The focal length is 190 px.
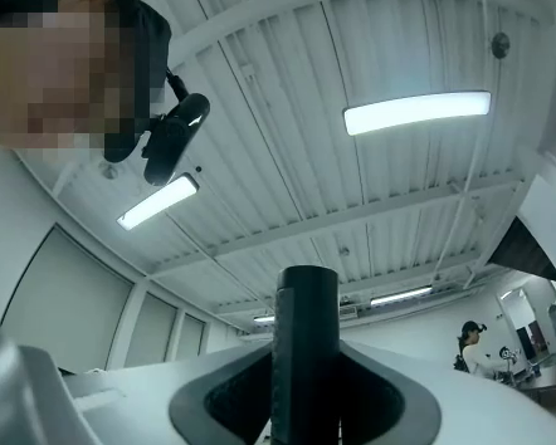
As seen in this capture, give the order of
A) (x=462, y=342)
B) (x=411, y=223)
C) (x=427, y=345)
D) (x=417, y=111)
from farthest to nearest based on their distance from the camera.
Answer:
1. (x=427, y=345)
2. (x=411, y=223)
3. (x=462, y=342)
4. (x=417, y=111)

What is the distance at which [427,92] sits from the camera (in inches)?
44.79

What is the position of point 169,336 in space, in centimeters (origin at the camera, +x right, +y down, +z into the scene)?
(-213.5, 204.8, 304.7)

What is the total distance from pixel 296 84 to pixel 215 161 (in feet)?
3.132

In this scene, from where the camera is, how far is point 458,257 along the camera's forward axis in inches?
94.80

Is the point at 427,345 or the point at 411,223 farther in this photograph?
the point at 427,345

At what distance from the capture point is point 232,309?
3.760 m

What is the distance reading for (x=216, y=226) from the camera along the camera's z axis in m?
2.344

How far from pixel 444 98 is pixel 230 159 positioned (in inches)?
68.92

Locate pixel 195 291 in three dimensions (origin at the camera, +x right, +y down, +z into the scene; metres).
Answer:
(-1.650, 1.295, 3.518)

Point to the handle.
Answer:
(303, 387)

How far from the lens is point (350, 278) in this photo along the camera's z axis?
9.836ft

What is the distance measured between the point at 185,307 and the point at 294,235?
299.8cm

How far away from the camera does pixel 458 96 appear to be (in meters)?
0.846

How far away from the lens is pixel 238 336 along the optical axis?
442.8 cm

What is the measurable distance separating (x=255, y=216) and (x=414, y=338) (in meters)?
4.046

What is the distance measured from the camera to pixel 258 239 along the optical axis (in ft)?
7.519

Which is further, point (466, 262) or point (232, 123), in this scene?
point (466, 262)
